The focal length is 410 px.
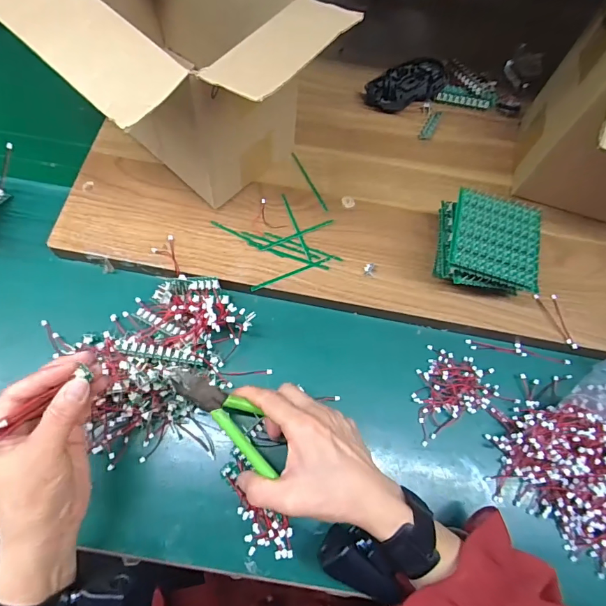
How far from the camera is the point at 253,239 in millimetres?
434

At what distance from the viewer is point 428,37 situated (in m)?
0.614

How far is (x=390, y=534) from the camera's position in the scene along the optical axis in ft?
0.971

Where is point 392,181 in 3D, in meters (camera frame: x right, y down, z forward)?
(0.104, -0.141, 0.478)

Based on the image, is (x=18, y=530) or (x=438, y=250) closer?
(x=18, y=530)

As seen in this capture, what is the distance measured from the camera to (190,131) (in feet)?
1.154

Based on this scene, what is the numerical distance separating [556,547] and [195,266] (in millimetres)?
427

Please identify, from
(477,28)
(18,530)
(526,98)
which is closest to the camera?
(18,530)

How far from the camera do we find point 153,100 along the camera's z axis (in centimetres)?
29.0

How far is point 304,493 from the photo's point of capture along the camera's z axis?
0.296 metres

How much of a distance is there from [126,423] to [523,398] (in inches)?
15.28

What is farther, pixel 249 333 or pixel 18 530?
pixel 249 333

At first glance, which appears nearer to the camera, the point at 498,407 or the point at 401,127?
the point at 498,407

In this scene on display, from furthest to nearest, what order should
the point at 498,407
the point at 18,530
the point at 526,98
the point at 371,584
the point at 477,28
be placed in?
the point at 477,28, the point at 526,98, the point at 498,407, the point at 371,584, the point at 18,530

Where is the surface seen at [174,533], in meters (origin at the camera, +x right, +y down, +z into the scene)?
(-0.111, 0.200, 0.357)

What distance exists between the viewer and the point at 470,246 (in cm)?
37.6

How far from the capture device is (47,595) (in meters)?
0.276

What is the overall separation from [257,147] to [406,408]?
0.996 feet

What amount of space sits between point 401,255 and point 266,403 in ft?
0.701

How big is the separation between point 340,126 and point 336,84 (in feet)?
0.216

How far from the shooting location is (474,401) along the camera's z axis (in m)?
0.405

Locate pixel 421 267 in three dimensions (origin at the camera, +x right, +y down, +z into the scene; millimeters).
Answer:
(125, -38, 433)

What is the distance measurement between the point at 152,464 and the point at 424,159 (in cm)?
43.8
